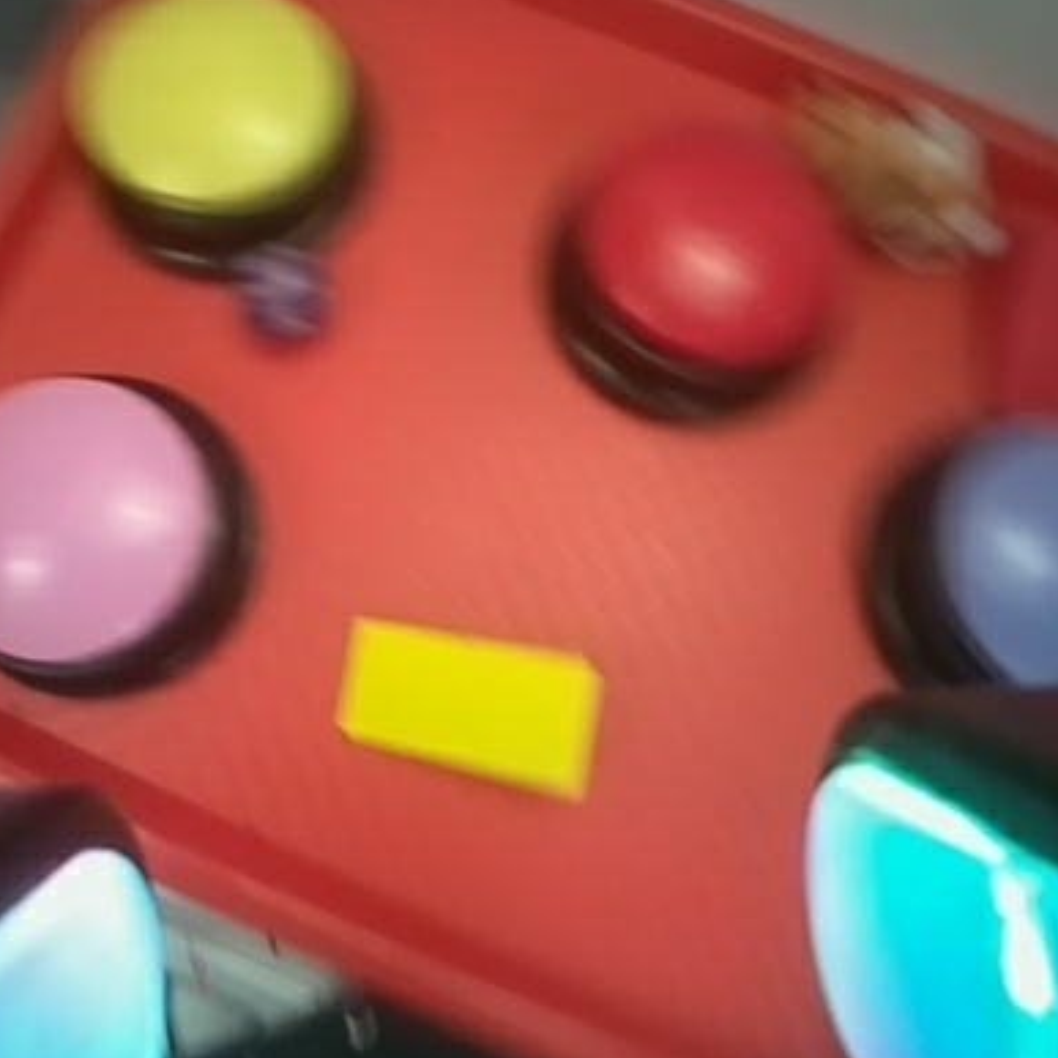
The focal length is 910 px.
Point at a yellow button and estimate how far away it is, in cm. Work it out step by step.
Pixel: (214, 91)
Endpoints: (69, 98), (351, 98)
Size in the image = 351 − 69 = 282 px
True size ≈ 7.6 cm
Distance = focal length × true size / size in the image = 910 × 7.6 / 282 = 24.5 cm
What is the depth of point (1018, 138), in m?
0.272
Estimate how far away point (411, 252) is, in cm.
26.6
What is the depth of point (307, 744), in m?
0.236
